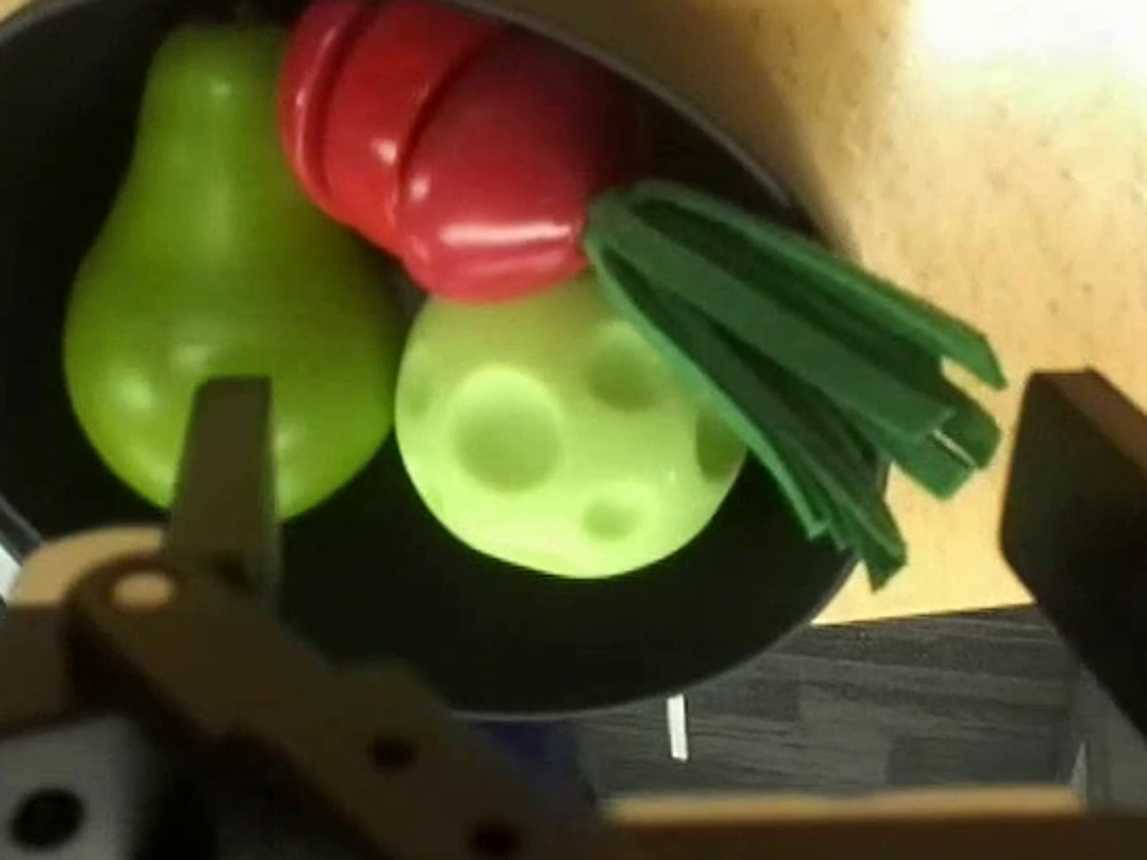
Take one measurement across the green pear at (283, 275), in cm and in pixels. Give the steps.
True size ≈ 5.4 cm
Endpoints: (94, 245), (396, 294)
Size in the image = √((396 − 94)² + (294 − 245)²) = 306 px
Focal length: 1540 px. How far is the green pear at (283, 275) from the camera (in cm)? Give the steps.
Distance from the camera = focal length × true size / size in the image = 1540 × 5.4 / 306 = 27.2 cm
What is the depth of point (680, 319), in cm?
21.7
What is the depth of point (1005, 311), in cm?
28.8
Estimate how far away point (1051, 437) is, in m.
0.152
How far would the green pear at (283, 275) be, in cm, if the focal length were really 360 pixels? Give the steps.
Distance from the camera = focal length × true size / size in the image = 360 × 5.4 / 306 = 6.4 cm
